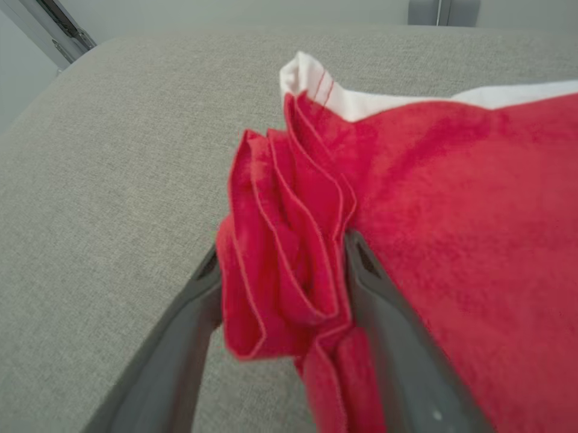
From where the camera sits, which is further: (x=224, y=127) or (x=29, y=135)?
(x=29, y=135)

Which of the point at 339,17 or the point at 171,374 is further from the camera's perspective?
the point at 339,17

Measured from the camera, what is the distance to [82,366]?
17.9 centimetres

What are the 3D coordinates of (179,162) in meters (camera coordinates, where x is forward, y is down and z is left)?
(0.249, -0.045, 0.092)

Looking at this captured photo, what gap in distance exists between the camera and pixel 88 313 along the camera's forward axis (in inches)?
7.70

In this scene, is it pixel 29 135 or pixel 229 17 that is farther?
pixel 229 17

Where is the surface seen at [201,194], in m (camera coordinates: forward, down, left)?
(0.222, -0.016, 0.065)

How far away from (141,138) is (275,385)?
25.3cm

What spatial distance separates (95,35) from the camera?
86.5 cm

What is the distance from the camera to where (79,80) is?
42.2 centimetres

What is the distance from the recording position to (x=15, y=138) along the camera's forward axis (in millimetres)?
389

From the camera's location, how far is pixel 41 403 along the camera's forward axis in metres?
0.176

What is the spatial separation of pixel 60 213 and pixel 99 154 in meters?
0.069

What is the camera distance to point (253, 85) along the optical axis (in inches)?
11.12

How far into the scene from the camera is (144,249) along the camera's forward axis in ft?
0.687

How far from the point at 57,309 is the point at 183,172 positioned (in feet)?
0.446

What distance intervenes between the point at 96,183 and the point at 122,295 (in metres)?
0.129
